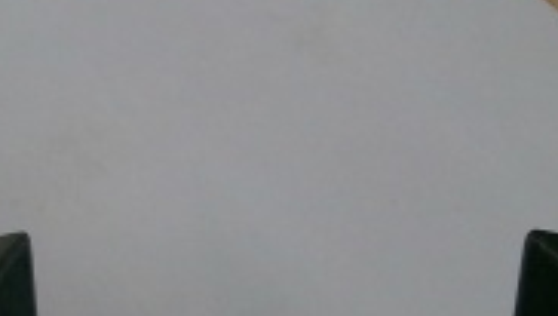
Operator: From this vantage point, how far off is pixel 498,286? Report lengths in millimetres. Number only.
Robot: 252
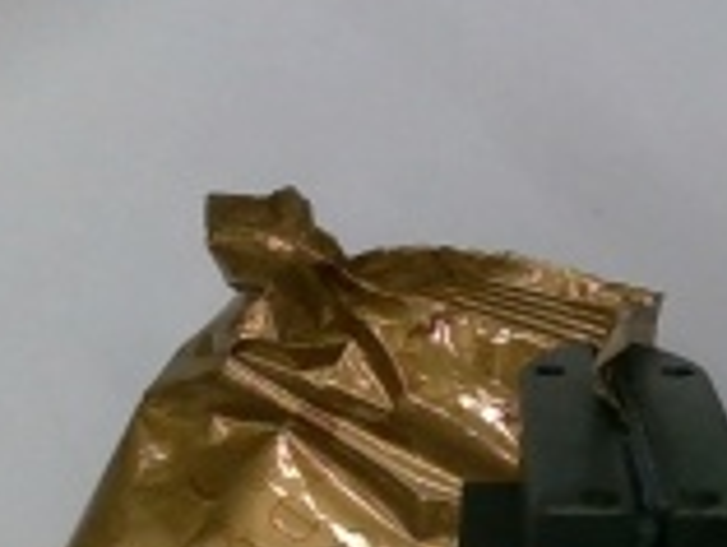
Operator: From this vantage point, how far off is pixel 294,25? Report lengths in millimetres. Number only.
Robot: 221
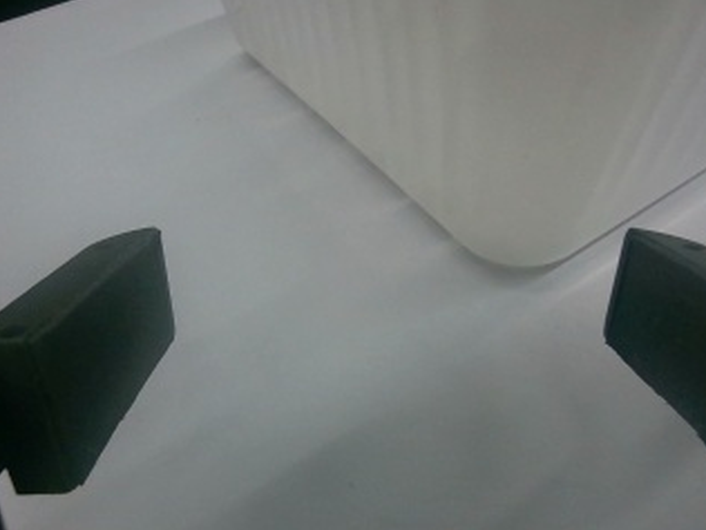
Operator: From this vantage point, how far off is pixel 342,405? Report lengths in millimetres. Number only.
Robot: 130
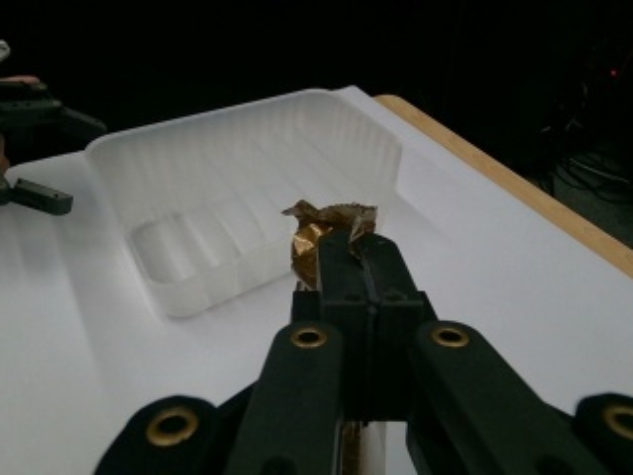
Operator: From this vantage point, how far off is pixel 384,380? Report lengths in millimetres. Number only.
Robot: 80
